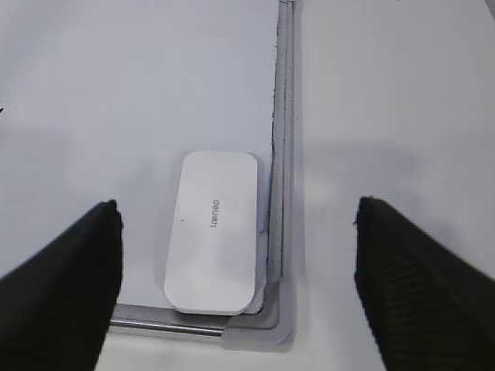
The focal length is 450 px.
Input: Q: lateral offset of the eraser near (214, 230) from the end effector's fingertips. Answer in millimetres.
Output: left 15 mm
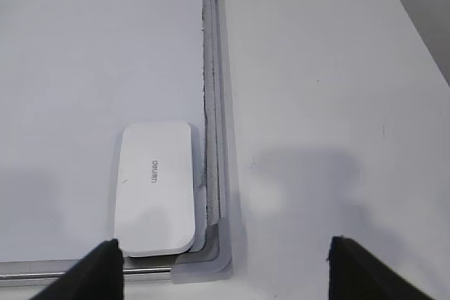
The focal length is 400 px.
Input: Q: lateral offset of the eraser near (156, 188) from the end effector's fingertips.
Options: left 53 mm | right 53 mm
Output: left 53 mm
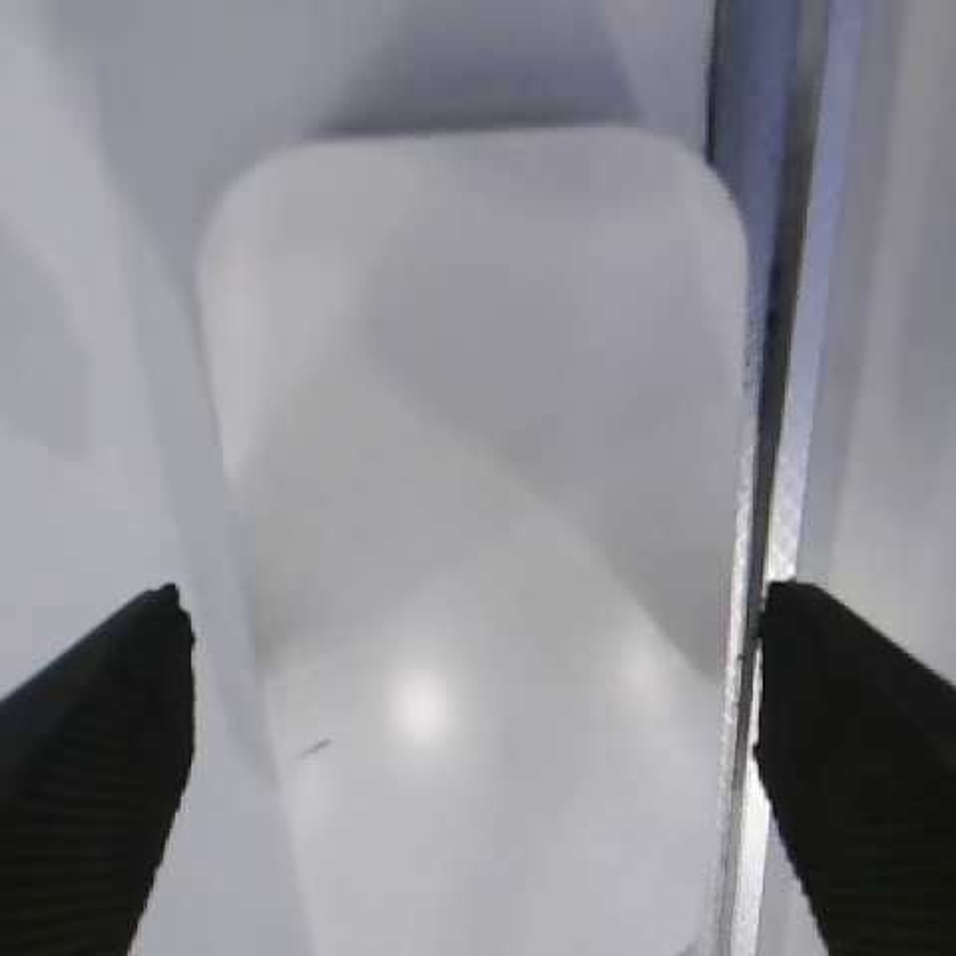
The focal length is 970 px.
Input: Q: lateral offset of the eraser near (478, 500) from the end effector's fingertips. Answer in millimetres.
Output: right 1 mm
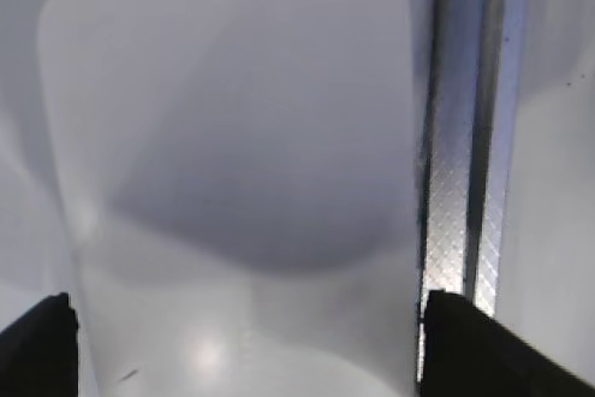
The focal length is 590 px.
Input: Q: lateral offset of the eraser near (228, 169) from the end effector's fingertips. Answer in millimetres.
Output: left 4 mm
